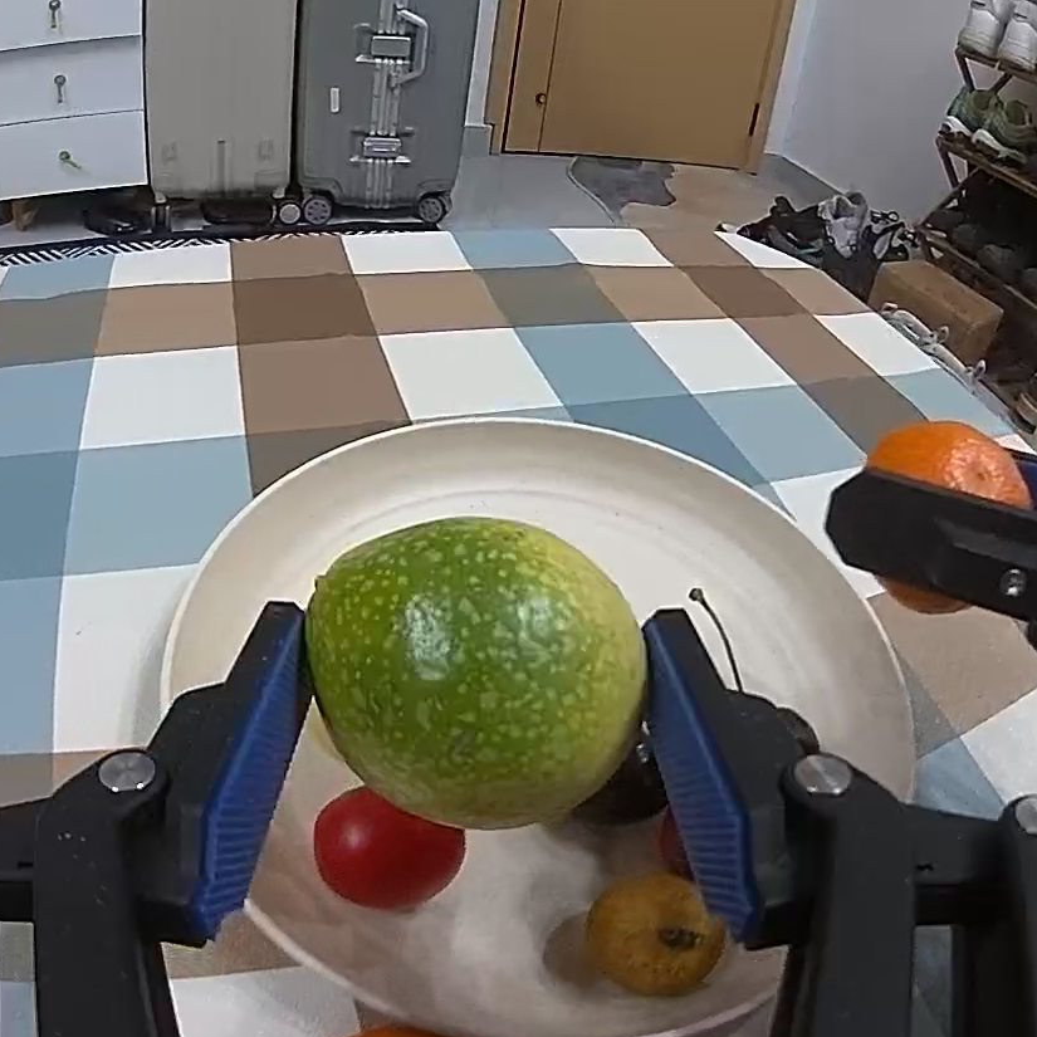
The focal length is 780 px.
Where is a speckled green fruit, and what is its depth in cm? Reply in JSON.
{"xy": [478, 664], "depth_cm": 9.6}
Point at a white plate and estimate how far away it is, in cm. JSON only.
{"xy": [484, 964], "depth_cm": 14.0}
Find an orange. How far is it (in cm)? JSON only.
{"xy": [938, 454], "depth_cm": 13.4}
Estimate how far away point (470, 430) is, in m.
0.259
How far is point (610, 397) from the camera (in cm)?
33.6
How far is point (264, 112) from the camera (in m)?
1.410
